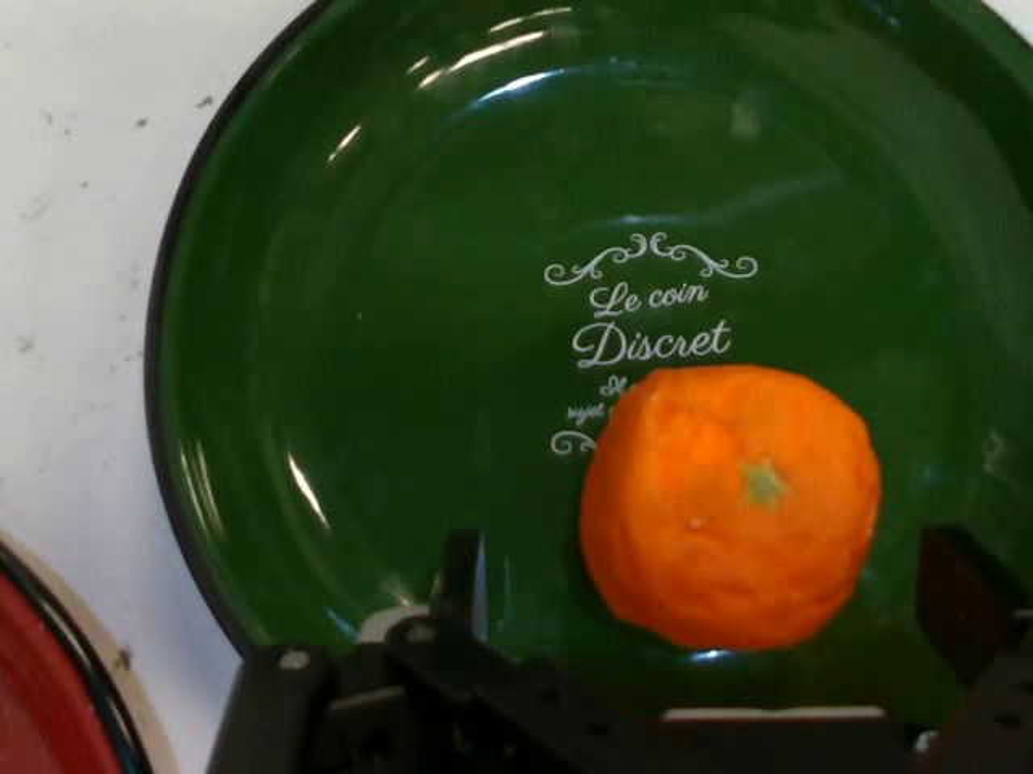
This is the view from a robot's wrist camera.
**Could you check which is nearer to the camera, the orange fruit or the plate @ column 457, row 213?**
The orange fruit

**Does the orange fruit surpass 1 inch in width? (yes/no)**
Yes

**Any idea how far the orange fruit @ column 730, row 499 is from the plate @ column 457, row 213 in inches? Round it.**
4 inches

